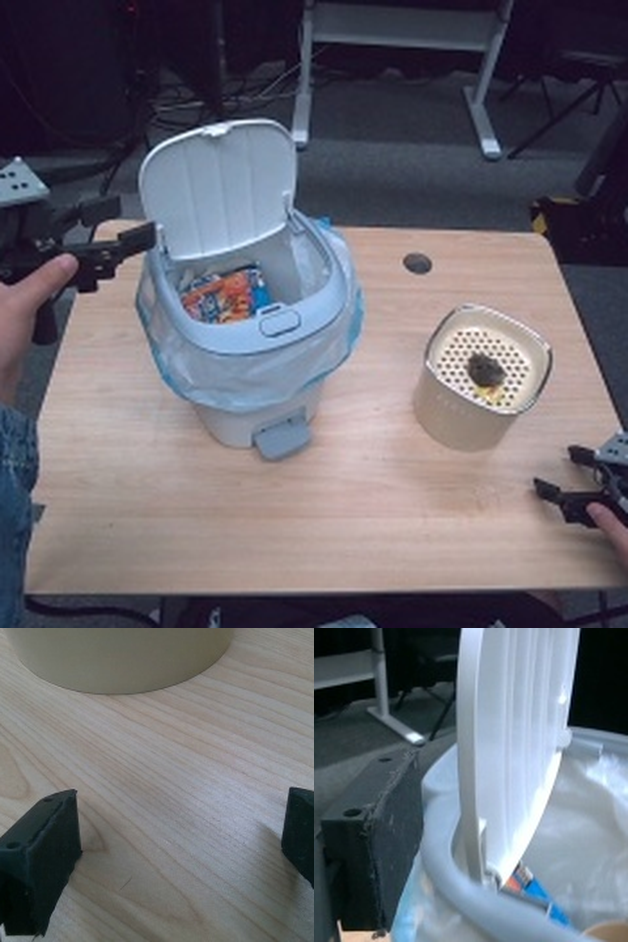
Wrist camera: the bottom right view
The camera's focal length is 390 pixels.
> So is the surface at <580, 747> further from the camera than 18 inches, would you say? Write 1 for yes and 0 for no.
0
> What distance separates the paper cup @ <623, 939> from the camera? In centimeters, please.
Estimated at 28.2 centimeters.
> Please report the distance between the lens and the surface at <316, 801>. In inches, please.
The surface at <316, 801> sits about 66.5 inches away.
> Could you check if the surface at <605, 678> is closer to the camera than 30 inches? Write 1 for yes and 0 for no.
0
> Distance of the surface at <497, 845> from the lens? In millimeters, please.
173 millimeters or so.
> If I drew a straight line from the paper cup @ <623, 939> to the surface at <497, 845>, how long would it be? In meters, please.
Close to 0.174 meters.
